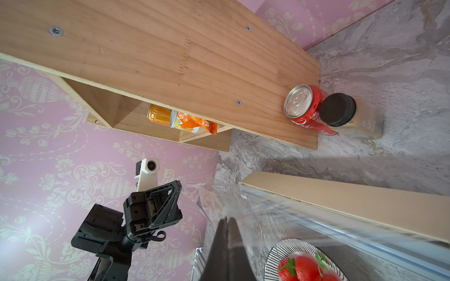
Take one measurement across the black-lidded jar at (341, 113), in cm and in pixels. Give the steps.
True size ≈ 10.4 cm
Endpoints: (319, 107), (382, 124)
Size in the image = √((382 − 319)² + (124 − 107)²) = 65 px
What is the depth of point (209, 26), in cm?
23.7
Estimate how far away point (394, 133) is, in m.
0.24
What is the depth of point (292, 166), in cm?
38.7
